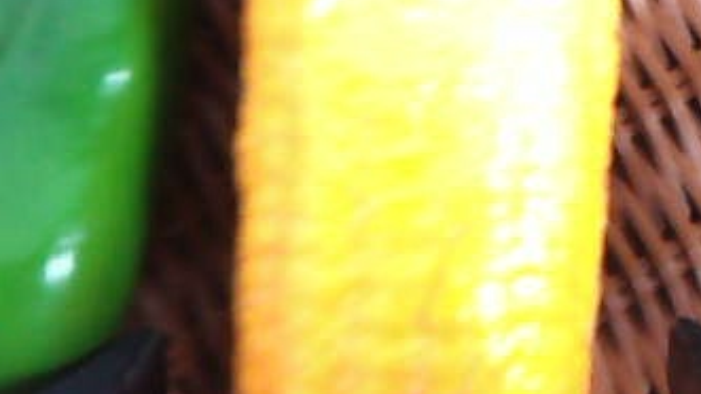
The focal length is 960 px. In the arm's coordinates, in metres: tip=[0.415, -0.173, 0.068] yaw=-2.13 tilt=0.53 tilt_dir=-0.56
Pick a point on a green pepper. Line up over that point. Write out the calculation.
Green pepper: pixel (11, 236)
Going straight down, the gripper lands at: (428, 351)
Error right in the image ≈ -0.052 m
Error up in the image ≈ 0.015 m
Image right, in the arm's axes = (cos(yaw), sin(yaw)) = (cos(-2.13), sin(-2.13)) = (-0.531, -0.848)
Image up, in the arm's axes = (-sin(yaw), cos(yaw)) = (0.848, -0.531)
Move = error right * image right + error up * image up = -0.052 * (-0.531, -0.848) + 0.015 * (0.848, -0.531) = (0.040, 0.036) m
Target = tip + move = (0.415, -0.173) + (0.040, 0.036) = (0.455, -0.137) m
Distance to move = sqrt(0.040^2 + 0.036^2) = 0.054 m
Lined up before moving (within 0.02 m)? 0.054 >= 0.02, so no
